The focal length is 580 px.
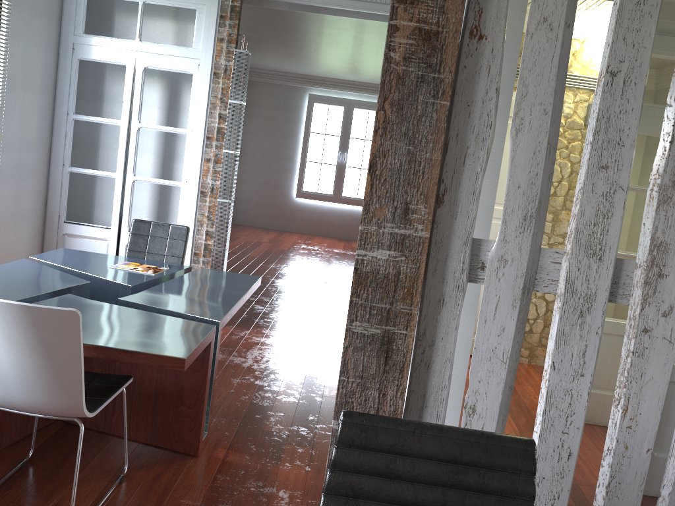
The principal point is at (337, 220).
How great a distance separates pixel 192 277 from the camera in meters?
3.79

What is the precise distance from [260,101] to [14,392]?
9.51m

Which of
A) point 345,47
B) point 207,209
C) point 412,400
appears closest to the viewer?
point 412,400

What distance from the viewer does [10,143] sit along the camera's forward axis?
14.0ft

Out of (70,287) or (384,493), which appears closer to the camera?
(384,493)

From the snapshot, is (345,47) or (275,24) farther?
(345,47)

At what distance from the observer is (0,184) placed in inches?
166

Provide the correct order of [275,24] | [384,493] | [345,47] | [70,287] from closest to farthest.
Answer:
[384,493]
[70,287]
[275,24]
[345,47]

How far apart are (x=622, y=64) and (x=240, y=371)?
10.7 ft

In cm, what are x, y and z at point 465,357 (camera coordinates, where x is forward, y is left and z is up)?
(181, -40, -43)

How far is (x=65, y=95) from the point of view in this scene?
4.73 meters

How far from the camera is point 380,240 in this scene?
58.2 inches

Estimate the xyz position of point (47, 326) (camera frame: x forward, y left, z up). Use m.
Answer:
(2.02, 1.00, -0.37)

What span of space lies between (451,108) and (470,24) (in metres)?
0.21

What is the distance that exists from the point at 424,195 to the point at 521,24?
2.13 feet

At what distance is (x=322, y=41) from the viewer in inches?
295

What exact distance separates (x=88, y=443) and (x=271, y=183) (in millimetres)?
8638

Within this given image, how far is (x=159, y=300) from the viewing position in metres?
3.18

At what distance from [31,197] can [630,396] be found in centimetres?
449

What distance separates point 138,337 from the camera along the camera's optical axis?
8.42 feet

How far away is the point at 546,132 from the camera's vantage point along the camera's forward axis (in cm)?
147

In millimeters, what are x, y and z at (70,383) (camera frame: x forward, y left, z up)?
(2104, 961, -589)

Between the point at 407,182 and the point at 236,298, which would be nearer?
the point at 407,182
